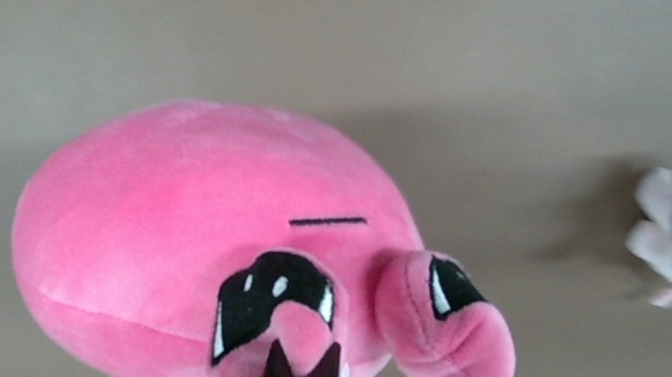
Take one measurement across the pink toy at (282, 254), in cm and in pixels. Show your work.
Physical size ≈ 16.2 cm
Endpoints: (12, 249), (448, 258)
Size in pixels = sqrt((448 - 12)^2 + (258 - 249)^2) = 436 px
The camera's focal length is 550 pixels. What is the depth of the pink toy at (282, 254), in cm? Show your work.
Distance = focal length * physical size / size in pixels = 550 * 16.2 / 436 = 20.4 cm
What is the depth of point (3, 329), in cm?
52.6
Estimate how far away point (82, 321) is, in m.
0.20
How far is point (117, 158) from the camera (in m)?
0.22
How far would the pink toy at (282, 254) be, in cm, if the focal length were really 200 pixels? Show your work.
Distance = focal length * physical size / size in pixels = 200 * 16.2 / 436 = 7.4 cm
